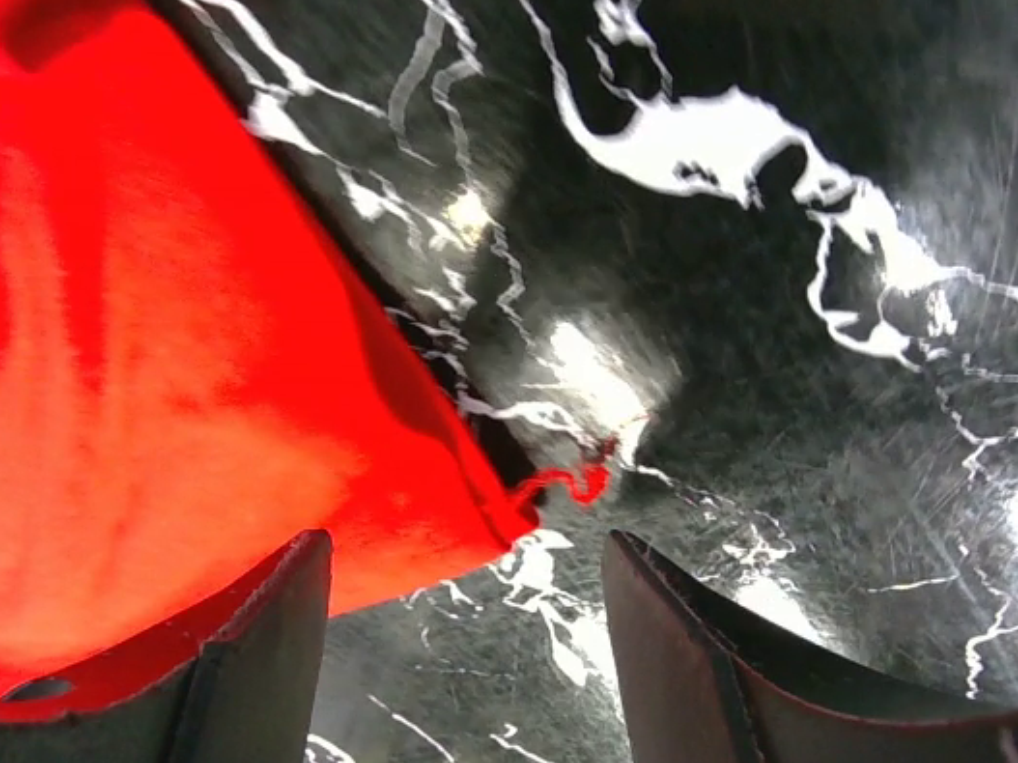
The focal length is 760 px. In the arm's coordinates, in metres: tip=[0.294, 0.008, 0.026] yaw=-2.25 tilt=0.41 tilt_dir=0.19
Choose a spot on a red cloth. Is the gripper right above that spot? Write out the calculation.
Red cloth: at (124, 375)
Spot straight below the gripper: (486, 506)
Gap right in the image ≈ -0.083 m
Gap up in the image ≈ 0.020 m
Image right, in the arm's axes = (cos(yaw), sin(yaw)) = (cos(-2.25), sin(-2.25)) = (-0.628, -0.778)
Image up, in the arm's axes = (-sin(yaw), cos(yaw)) = (0.778, -0.628)
Move = gap right · image right + gap up · image up = -0.083 · (-0.628, -0.778) + 0.020 · (0.778, -0.628) = (0.068, 0.052) m
Target = tip + move = (0.294, 0.008) + (0.068, 0.052) = (0.362, 0.060) m
Length of the move = √(0.068² + 0.052²) = 0.086 m
Lined up (within 0.02 m)? 0.086 ≥ 0.02, so no
